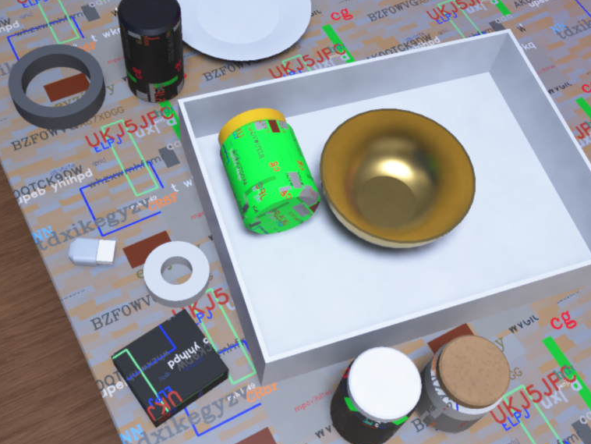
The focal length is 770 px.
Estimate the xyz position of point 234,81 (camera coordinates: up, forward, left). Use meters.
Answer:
(0.168, 0.920, 0.073)

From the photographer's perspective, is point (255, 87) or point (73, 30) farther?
point (73, 30)

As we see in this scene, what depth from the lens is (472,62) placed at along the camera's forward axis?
929mm

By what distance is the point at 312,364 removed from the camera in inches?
29.07

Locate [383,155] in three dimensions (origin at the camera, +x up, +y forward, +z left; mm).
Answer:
(75, 869, -99)

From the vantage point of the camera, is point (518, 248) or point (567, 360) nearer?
point (567, 360)

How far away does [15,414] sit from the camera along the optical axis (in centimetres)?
151.2

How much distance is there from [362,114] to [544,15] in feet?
1.175

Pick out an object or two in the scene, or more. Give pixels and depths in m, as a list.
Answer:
- jar (462,384): 0.663 m

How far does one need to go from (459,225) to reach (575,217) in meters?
0.133

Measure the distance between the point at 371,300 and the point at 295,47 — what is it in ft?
1.134

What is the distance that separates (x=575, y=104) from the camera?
95.3cm

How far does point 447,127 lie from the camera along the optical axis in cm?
91.4

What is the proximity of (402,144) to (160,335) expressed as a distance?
34.4cm

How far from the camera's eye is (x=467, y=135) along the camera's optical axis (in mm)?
911

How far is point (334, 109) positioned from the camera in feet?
2.987

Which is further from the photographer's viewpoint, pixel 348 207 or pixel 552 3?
pixel 552 3

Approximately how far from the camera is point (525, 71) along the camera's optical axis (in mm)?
883
